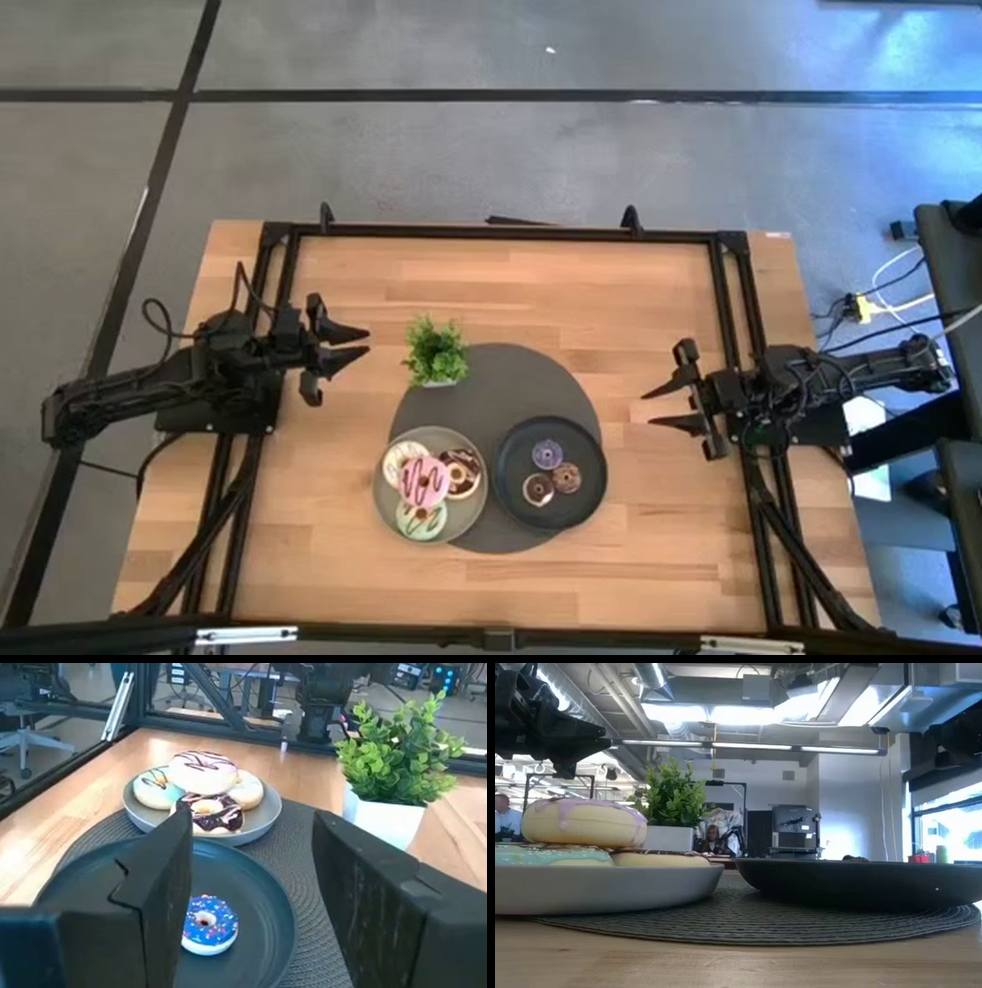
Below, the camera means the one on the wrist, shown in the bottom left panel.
Input: Can you confirm the dark plate near [102, 885] lies to the right of the end effector? Return a boolean.
Output: false
Input: Give the horizontal offset in the image from the fingertips to the white pot near [382, 817]. Answer in inches. Roughly is fine.
Output: right: 6
Input: Would the gripper still be short of the white pot near [382, 817] after advancing 6in in the direction it points? Return a boolean.
Output: true
